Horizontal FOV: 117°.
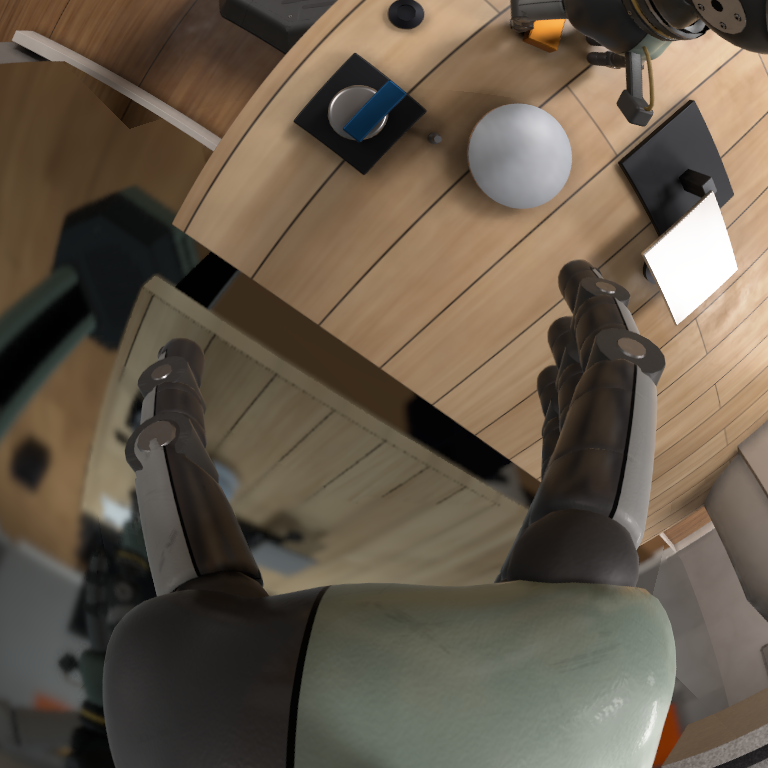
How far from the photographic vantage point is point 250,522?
28.3 cm

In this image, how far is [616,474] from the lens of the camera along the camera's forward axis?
0.05 m

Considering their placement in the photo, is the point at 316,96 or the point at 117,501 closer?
the point at 117,501

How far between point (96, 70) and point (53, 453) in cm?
123.4

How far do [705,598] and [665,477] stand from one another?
3582mm

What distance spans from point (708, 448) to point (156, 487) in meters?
1.02

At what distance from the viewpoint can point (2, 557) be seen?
0.12 m

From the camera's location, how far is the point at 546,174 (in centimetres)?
30.5

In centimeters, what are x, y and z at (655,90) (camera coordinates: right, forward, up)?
(30.5, 25.2, 33.0)

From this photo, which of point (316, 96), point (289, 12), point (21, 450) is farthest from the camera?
point (289, 12)

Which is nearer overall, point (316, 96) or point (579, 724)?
point (579, 724)

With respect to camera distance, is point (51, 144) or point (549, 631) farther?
point (51, 144)

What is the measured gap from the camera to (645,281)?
409 millimetres

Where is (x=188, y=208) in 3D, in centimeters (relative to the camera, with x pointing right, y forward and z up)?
(-21.7, 34.9, 19.5)

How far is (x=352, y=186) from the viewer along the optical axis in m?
0.35

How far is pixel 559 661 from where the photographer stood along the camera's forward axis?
1.00 inches

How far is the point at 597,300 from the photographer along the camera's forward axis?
89 millimetres

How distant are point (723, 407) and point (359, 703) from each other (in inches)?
35.63

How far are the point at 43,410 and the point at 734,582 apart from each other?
4617 mm

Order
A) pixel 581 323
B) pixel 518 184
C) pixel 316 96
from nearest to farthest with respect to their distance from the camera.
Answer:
pixel 581 323, pixel 316 96, pixel 518 184

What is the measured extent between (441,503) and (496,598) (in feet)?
1.59

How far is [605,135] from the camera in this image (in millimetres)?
298

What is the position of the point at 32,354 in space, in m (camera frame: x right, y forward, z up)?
(-0.282, 0.209, 0.024)
